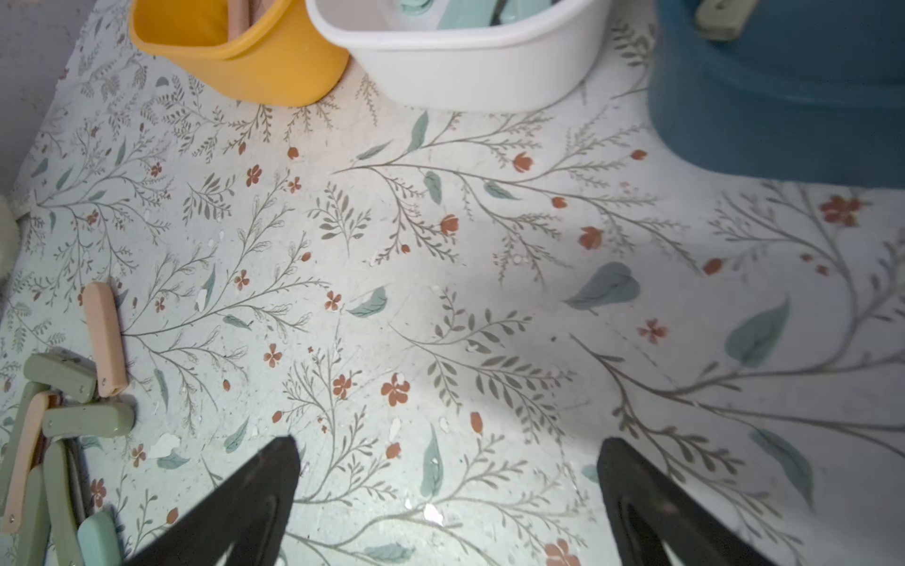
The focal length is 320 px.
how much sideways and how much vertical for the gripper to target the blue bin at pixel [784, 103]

Right 9.6 centimeters, then up 8.9 centimeters.

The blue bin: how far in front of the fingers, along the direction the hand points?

4.1 centimeters.

